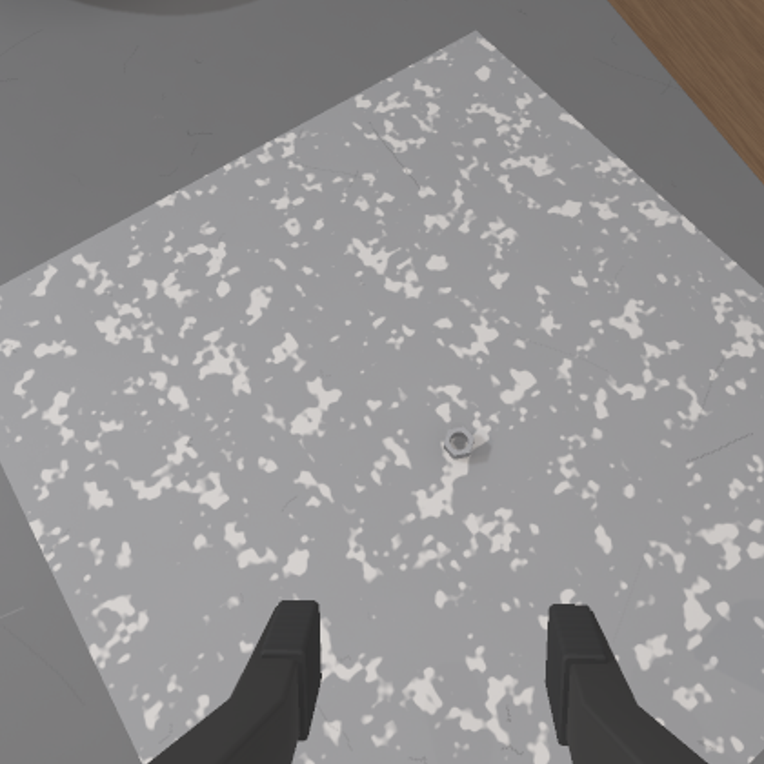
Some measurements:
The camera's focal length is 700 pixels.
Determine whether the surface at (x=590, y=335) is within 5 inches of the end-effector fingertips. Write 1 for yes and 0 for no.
0
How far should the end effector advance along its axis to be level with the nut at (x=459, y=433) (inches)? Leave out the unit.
4.2
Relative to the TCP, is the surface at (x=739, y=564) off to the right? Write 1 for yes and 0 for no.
1
